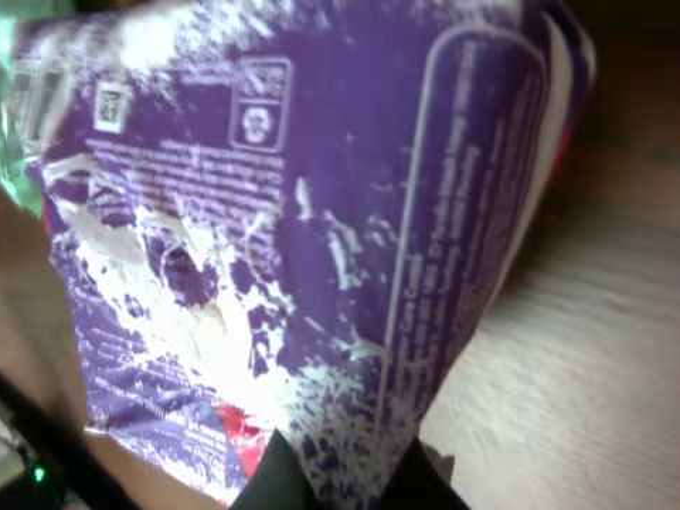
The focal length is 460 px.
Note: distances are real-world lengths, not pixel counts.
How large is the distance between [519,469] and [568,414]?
32mm

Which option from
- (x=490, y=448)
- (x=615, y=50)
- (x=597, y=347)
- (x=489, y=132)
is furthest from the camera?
(x=490, y=448)

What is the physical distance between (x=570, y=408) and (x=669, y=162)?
7.6 centimetres

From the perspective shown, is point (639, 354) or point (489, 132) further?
point (639, 354)

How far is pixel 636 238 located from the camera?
0.113 meters

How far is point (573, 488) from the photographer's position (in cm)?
14.7

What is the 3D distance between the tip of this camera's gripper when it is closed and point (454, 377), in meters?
0.078

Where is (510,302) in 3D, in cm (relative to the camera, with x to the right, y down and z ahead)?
(5.1, 1.4, 13.8)

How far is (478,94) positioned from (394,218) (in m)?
0.024

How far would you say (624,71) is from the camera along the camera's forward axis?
0.103 meters

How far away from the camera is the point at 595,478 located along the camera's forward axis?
0.141 meters

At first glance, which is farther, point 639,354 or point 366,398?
point 639,354

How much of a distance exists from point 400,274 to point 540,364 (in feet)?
0.278

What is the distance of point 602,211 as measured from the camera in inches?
4.56

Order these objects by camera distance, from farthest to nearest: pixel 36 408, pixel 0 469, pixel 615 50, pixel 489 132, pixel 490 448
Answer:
pixel 36 408
pixel 0 469
pixel 490 448
pixel 615 50
pixel 489 132

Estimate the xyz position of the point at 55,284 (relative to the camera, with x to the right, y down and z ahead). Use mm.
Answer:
(-225, 23, 357)

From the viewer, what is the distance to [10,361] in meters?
0.531

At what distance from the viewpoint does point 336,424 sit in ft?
0.239

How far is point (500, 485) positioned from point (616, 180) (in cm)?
11.3

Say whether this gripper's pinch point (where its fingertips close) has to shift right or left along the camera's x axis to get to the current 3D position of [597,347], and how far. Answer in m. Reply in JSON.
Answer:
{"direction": "right", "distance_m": 0.073}

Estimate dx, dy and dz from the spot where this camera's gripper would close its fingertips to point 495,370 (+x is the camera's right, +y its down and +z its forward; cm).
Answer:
(5.2, 0.3, 5.5)

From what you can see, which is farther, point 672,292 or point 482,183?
point 672,292

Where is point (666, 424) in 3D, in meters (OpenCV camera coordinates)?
(0.088, 0.045, 0.124)

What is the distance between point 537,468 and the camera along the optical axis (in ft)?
0.500

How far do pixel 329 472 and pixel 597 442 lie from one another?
11.1 centimetres

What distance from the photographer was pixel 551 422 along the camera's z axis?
0.472ft

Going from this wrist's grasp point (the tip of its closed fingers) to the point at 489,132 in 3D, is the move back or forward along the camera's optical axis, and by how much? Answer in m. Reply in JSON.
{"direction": "back", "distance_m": 0.019}
